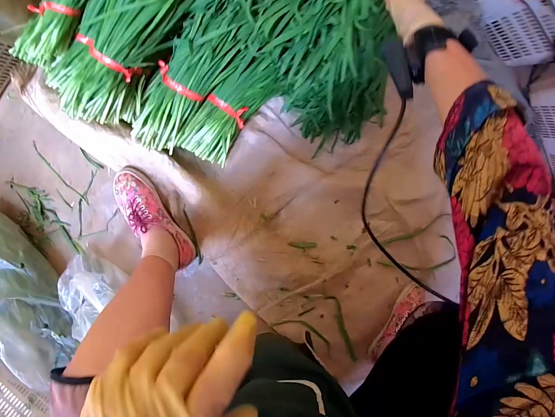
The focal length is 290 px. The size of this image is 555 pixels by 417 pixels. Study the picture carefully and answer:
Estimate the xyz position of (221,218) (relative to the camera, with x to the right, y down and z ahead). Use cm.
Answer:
(-10.7, 1.8, 53.7)

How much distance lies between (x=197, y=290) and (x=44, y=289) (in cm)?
37.8

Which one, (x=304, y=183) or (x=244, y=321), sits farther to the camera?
(x=304, y=183)

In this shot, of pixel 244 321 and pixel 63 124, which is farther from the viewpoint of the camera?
pixel 63 124

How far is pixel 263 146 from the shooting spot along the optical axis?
575 millimetres

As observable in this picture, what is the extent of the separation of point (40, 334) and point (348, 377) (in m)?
0.844

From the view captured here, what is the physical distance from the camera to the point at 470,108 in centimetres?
18.1

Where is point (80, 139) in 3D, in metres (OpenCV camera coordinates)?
(-0.430, -0.163, 0.511)

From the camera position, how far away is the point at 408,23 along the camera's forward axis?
243 millimetres

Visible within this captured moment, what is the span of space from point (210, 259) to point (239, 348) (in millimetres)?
467

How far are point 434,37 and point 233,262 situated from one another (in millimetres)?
516

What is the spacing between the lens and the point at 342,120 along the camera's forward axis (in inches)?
22.00

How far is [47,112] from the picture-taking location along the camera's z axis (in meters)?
0.474

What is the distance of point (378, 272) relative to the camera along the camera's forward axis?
0.650 m

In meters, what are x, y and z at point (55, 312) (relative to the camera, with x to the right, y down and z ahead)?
(-0.530, 0.249, 0.501)

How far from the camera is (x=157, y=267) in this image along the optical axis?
42.3cm

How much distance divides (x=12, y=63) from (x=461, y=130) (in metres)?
0.867

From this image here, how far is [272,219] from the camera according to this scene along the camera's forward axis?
59.3 cm

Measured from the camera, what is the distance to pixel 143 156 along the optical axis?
52.7 centimetres

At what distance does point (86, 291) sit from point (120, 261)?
0.534ft
